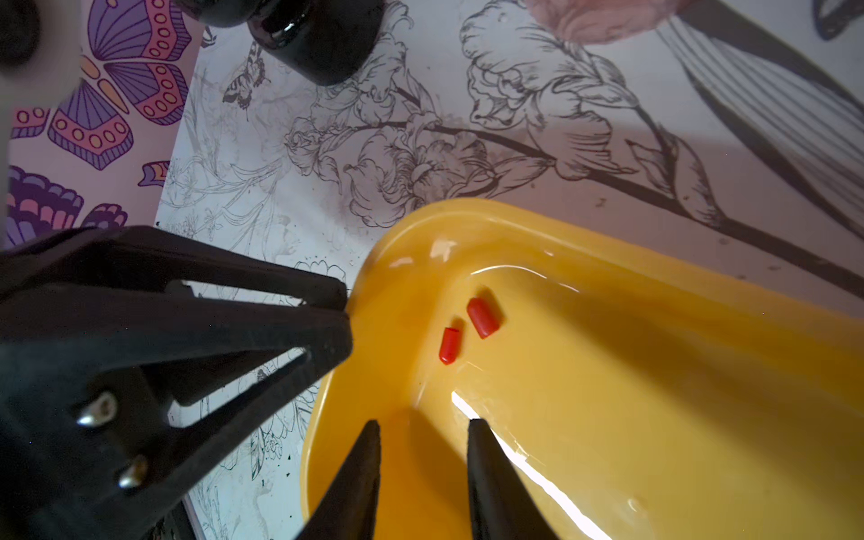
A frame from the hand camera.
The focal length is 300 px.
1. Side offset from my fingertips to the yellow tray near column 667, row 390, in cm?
Right: 9.5 centimeters.
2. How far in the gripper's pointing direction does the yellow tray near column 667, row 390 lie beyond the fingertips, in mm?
About 24 millimeters.
